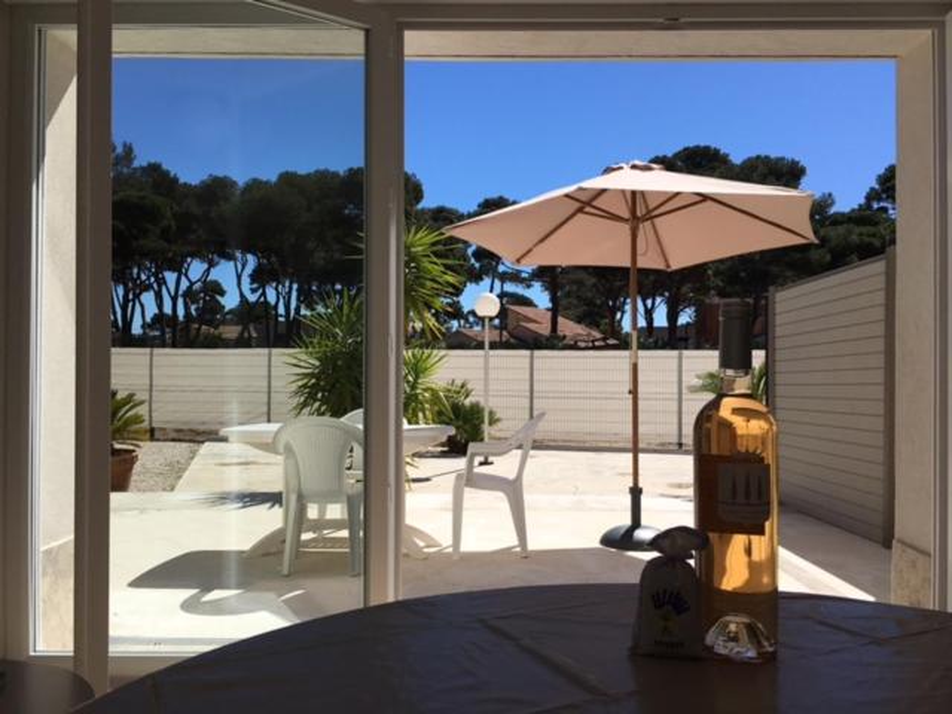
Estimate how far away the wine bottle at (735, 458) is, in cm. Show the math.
Edges: (735, 300), (735, 660)
Physical size ≈ 32.9 cm
Size in pixels = 660 − 300 = 360 px
Focal length ≈ 770 px
Distance = focal length × physical size / size in pixels = 770 × 32.9 / 360 = 70.4 cm
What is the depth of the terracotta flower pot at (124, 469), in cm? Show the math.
Edges: (125, 446), (121, 492)
Physical size ≈ 13.4 cm
Size in pixels = √((125 − 121)² + (492 − 446)²) = 46 px
Distance = focal length × physical size / size in pixels = 770 × 13.4 / 46 = 224.3 cm
